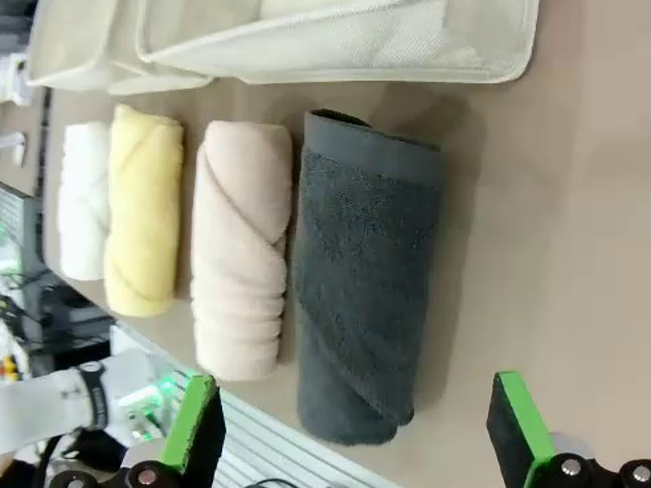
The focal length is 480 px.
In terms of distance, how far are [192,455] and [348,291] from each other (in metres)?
0.184

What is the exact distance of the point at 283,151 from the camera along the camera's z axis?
1.228 ft

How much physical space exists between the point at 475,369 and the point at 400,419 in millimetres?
62

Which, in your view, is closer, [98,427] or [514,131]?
[514,131]

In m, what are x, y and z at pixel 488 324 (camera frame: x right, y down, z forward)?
(0.107, 0.053, 0.300)

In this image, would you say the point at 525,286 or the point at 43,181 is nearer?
the point at 525,286

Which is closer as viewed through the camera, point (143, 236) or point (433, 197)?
point (433, 197)

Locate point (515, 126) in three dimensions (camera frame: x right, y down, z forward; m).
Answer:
(0.118, -0.075, 0.279)

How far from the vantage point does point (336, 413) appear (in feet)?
0.990

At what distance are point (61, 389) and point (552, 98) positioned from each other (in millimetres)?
830

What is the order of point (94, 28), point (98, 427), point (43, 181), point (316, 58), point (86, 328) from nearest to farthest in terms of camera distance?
point (316, 58) < point (94, 28) < point (98, 427) < point (43, 181) < point (86, 328)

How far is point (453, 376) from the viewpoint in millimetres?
319

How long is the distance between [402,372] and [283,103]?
249mm

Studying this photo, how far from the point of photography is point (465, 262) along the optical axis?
308mm

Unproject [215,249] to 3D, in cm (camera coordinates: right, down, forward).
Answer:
(-8.7, 0.4, 37.2)

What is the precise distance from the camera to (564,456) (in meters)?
0.091

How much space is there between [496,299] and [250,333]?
0.198m

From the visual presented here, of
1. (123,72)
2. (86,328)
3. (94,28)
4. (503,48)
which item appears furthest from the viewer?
(86,328)

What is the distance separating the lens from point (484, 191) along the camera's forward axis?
0.296 meters

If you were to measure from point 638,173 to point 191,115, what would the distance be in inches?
17.09

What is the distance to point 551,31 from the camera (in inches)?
10.09

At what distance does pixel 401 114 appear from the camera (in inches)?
13.05

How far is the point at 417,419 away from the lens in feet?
1.116
